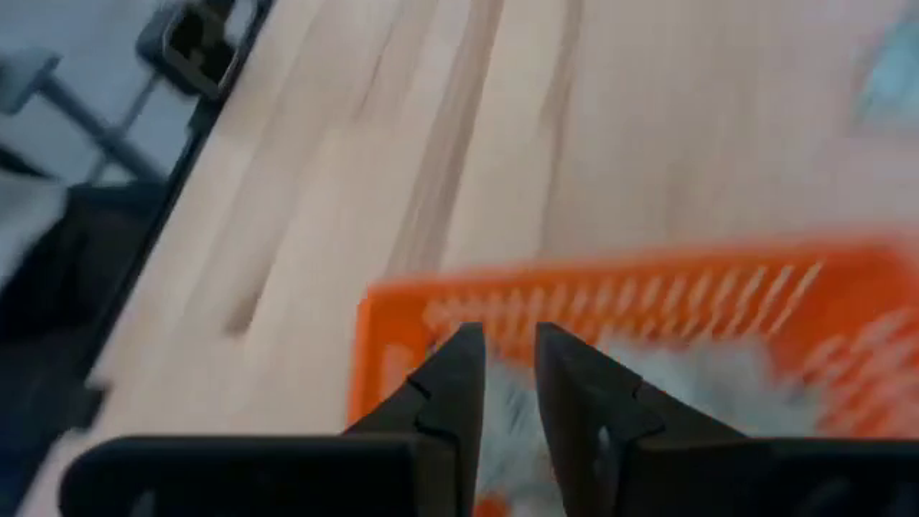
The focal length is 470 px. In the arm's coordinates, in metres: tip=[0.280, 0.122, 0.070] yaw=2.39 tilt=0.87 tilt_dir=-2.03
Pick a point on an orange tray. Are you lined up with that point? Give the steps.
Orange tray: at (819, 295)
Going straight down, the gripper lands at: (556, 398)
Gap right in the image ≈ 0.082 m
Gap up in the image ≈ 0.019 m
Image right, in the arm's axes = (cos(yaw), sin(yaw)) = (cos(2.39), sin(2.39)) = (-0.731, 0.683)
Image up, in the arm's axes = (-sin(yaw), cos(yaw)) = (-0.683, -0.731)
Move = gap right × image right + gap up × image up = 0.082 × (-0.731, 0.683) + 0.019 × (-0.683, -0.731) = (-0.073, 0.042) m
Target = tip + move = (0.280, 0.122) + (-0.073, 0.042) = (0.207, 0.164) m
Length of the move = √((-0.073)² + 0.042²) = 0.084 m
Lined up (within 0.02 m)? 0.084 ≥ 0.02, so no
